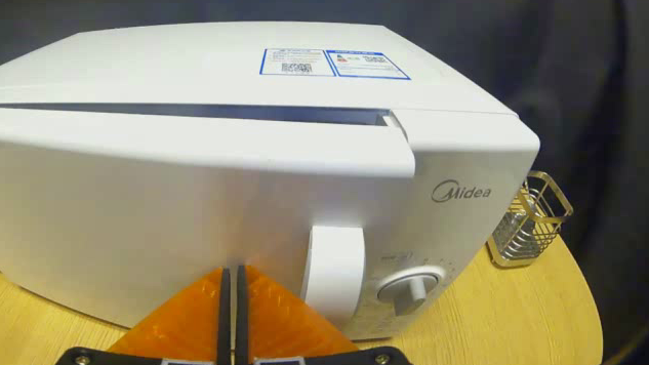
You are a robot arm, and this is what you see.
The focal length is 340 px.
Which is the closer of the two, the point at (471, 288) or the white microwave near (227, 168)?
the white microwave near (227, 168)
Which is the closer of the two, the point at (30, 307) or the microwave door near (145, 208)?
the microwave door near (145, 208)
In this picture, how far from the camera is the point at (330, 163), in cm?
11.4 centimetres
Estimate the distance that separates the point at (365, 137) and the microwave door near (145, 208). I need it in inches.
3.7 inches
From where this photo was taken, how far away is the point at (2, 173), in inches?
4.5 inches
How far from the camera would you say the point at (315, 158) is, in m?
0.113 metres
